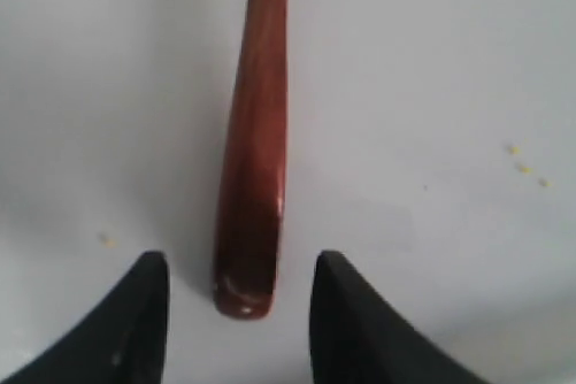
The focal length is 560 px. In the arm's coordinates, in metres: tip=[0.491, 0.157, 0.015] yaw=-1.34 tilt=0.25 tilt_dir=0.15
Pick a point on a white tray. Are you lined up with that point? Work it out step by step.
White tray: pixel (455, 62)
Going straight down, the gripper lands at: (242, 283)
Gap right in the picture ≈ 0.050 m
Gap up in the picture ≈ 0.050 m
Picture right, in the arm's axes = (cos(yaw), sin(yaw)) = (cos(-1.34), sin(-1.34)) = (0.229, -0.973)
Picture up, in the arm's axes = (-sin(yaw), cos(yaw)) = (0.973, 0.229)
Move = gap right * picture right + gap up * picture up = 0.050 * (0.229, -0.973) + 0.050 * (0.973, 0.229) = (0.060, -0.037) m
Target = tip + move = (0.491, 0.157) + (0.060, -0.037) = (0.551, 0.120) m
Length of the move = sqrt(0.060^2 + (-0.037)^2) = 0.070 m
Lined up (within 0.02 m)? 0.070 >= 0.02, so no
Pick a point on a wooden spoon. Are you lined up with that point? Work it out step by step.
Wooden spoon: pixel (259, 154)
Going straight down, the gripper lands at: (242, 283)
Gap right in the picture ≈ 0.003 m
Gap up in the picture ≈ 0.028 m
Picture right, in the arm's axes = (cos(yaw), sin(yaw)) = (cos(-1.34), sin(-1.34)) = (0.229, -0.973)
Picture up, in the arm's axes = (-sin(yaw), cos(yaw)) = (0.973, 0.229)
Move = gap right * picture right + gap up * picture up = 0.003 * (0.229, -0.973) + 0.028 * (0.973, 0.229) = (0.028, 0.003) m
Target = tip + move = (0.491, 0.157) + (0.028, 0.003) = (0.519, 0.160) m
Length of the move = sqrt(0.028^2 + 0.003^2) = 0.028 m
Lined up (within 0.02 m)? 0.028 >= 0.02, so no
